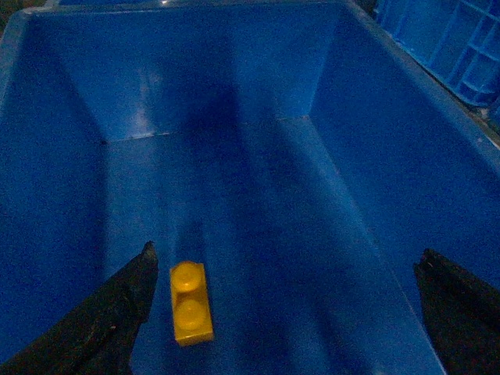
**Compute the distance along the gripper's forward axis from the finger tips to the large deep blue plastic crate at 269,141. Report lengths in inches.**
about 14.1in

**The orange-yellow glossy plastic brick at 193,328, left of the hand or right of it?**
left

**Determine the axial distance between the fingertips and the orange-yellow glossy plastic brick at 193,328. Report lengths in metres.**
about 0.087m

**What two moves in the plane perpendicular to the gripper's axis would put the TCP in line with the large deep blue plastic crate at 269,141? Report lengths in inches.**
right 0.5in, then down 3.7in

